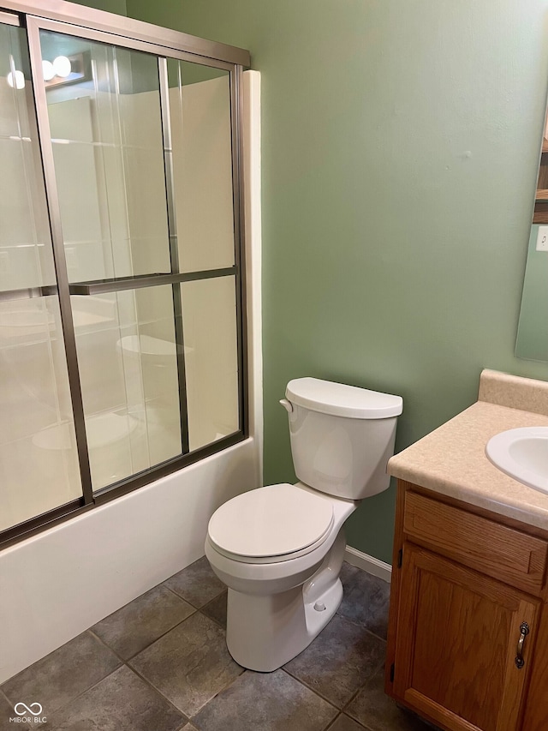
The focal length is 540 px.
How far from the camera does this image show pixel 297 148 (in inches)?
79.4

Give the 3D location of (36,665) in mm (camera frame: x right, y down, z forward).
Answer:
(-775, 977, 1775)

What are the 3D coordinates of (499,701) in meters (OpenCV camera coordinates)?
(0.53, 0.79, 1.29)

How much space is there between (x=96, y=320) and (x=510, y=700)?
2.08 meters

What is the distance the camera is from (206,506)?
2.31 metres

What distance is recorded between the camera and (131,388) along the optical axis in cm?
265

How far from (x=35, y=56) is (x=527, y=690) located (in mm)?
2045

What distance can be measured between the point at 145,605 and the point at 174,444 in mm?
654

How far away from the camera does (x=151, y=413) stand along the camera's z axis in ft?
8.64

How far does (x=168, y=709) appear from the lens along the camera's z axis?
1.61 meters

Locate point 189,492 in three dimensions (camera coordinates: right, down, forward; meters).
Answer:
(-0.34, 0.51, 2.21)

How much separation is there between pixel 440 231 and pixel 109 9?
196cm

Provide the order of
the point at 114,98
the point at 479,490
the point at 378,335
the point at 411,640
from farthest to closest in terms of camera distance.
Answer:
the point at 114,98 > the point at 378,335 > the point at 411,640 > the point at 479,490

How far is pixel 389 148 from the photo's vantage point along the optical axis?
178 cm

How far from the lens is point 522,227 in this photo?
1.55 metres

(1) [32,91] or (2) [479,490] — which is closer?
(2) [479,490]

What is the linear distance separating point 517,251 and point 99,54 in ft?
5.48

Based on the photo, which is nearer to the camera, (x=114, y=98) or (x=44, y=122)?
(x=44, y=122)

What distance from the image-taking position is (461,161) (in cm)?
162

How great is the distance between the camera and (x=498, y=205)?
1.58m

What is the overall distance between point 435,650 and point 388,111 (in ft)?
5.19

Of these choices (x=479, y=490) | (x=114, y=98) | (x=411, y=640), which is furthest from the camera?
(x=114, y=98)
